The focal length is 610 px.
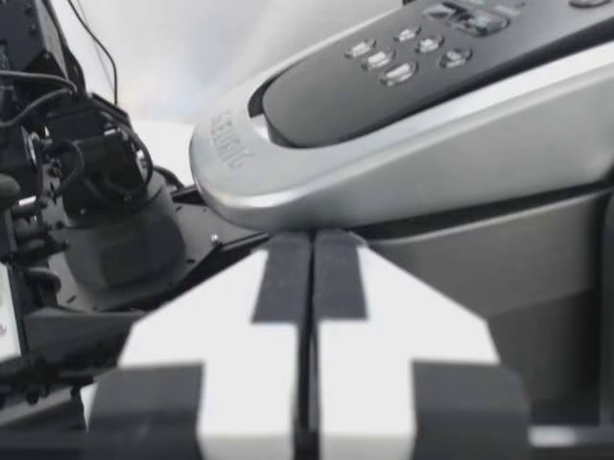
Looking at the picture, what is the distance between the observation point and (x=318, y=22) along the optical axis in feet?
2.58

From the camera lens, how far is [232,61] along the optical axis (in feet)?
2.77

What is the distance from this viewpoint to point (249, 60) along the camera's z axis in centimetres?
83.8

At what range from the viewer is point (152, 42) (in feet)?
2.82

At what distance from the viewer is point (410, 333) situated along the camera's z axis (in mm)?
70

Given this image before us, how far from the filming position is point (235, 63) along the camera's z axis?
846 millimetres

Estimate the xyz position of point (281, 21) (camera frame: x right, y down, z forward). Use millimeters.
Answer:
(-29, -284, 797)

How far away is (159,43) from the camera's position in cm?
85.6

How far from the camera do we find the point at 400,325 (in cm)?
7.2

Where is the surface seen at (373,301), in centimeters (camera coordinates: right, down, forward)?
(0.9, 0.8, 7.8)

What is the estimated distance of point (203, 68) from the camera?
86.1 cm
